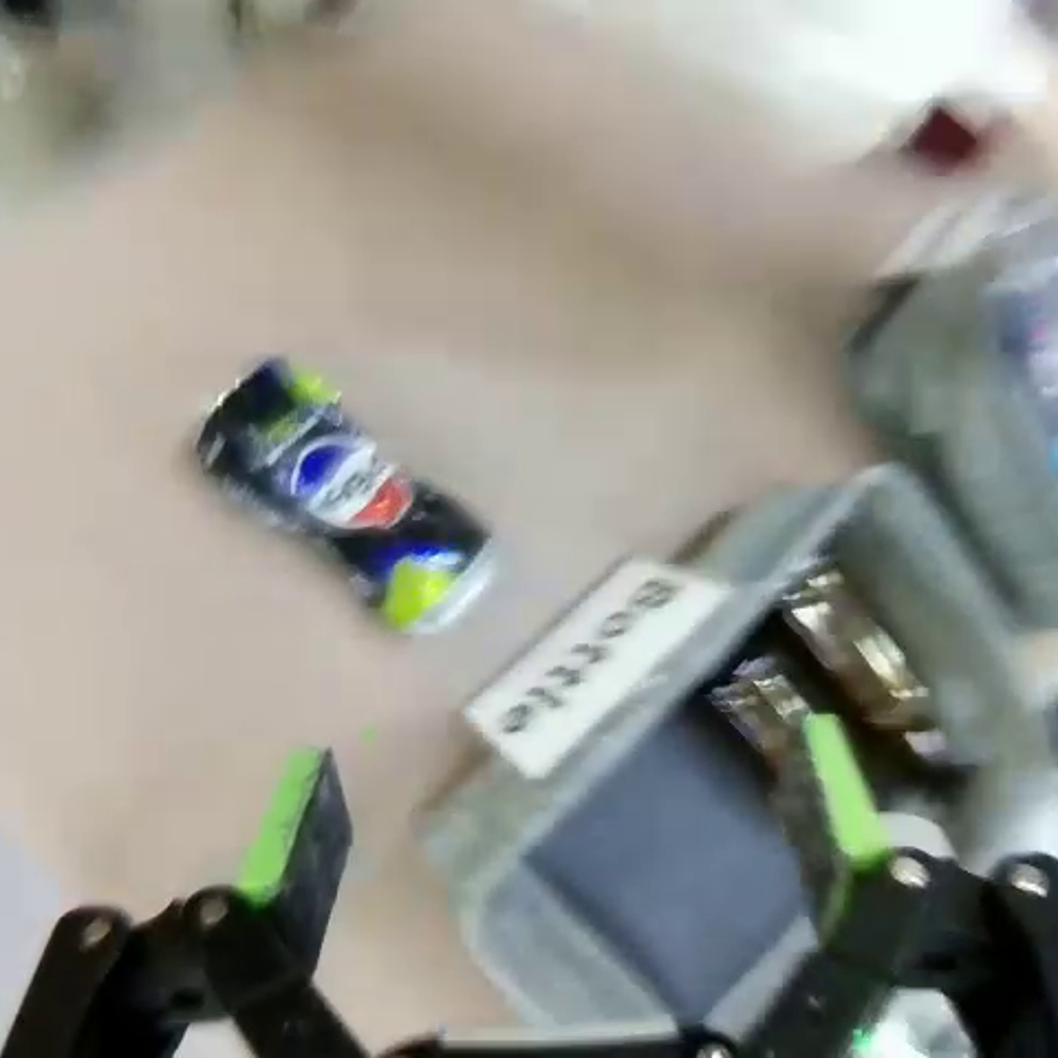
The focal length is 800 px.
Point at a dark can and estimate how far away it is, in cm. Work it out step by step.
Location: (347, 490)
Endpoints: (225, 394), (474, 601)
Span in the image = √((474 − 225)² + (601 − 394)²) = 324 px
Real span ≈ 13.1 cm
Depth = focal length × real span / span in the image = 800 × 13.1 / 324 = 32.3 cm
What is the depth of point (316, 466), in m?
0.319
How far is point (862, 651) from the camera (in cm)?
33.5
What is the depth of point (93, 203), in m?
0.367
